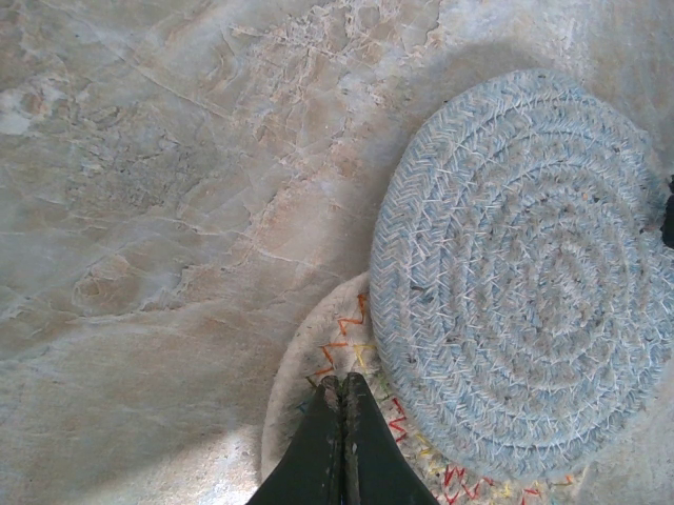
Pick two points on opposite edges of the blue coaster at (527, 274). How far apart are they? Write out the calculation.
Actual size ~ 11.1 cm
Edge pixels: (521, 71), (521, 479)
Apparent size = 479 - 71 = 408 px
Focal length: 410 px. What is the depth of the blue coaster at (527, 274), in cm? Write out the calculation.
Distance = focal length * actual size / apparent size = 410 * 11.1 / 408 = 11.2 cm
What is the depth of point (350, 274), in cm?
10.3
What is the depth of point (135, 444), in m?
0.087
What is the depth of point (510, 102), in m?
0.109
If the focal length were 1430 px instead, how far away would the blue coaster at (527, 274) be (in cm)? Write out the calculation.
Distance = focal length * actual size / apparent size = 1430 * 11.1 / 408 = 38.9 cm
